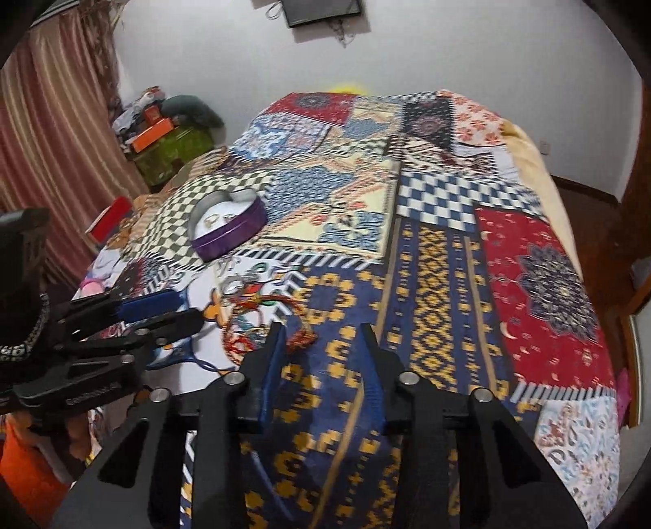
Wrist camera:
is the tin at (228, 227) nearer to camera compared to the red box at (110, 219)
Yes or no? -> Yes.
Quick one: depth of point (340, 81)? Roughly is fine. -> I'd estimate 111 cm.
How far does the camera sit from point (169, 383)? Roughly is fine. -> 13 cm, roughly.
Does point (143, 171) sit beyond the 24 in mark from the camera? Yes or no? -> Yes.
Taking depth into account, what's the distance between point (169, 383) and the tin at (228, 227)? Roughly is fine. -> Just about 17 cm.
